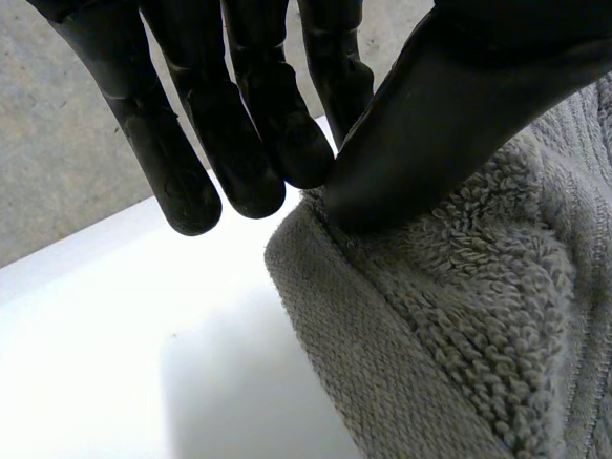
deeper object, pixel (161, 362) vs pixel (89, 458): pixel (161, 362)
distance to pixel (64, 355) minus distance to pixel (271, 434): 10.4 centimetres
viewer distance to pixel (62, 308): 34.8 centimetres
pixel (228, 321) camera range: 25.5 centimetres
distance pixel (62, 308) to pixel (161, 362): 16.2 centimetres
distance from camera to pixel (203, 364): 22.8 centimetres
